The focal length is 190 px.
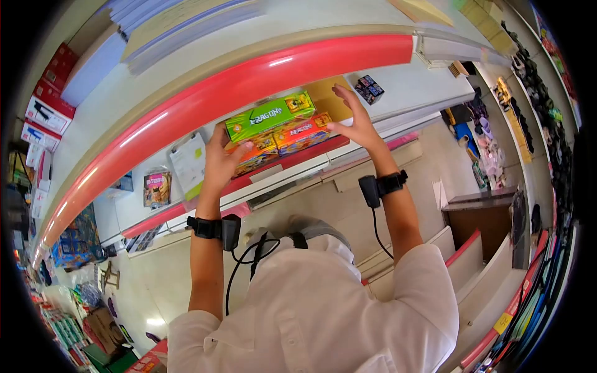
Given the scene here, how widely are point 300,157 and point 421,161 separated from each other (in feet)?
4.511

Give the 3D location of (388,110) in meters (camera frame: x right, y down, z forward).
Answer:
(0.417, -0.301, 0.756)

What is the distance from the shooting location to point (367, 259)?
1255 millimetres

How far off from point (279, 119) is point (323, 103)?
0.289 metres

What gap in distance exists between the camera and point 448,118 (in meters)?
1.616

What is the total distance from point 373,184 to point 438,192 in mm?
1672

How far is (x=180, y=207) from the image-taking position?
1.551 ft

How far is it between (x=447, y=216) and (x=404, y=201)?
163.2cm

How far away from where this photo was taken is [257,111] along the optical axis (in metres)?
0.290

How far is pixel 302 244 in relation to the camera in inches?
17.23

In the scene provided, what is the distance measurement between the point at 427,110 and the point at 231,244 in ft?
2.695

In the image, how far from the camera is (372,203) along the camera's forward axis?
378 millimetres

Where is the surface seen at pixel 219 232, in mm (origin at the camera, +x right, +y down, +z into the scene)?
(-146, 106, 333)

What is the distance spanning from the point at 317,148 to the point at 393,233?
0.309 m

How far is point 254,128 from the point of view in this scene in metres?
0.291

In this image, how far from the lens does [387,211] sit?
369mm

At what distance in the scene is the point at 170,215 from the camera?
47.1 cm

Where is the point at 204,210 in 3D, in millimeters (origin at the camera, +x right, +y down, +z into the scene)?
(-164, 59, 311)
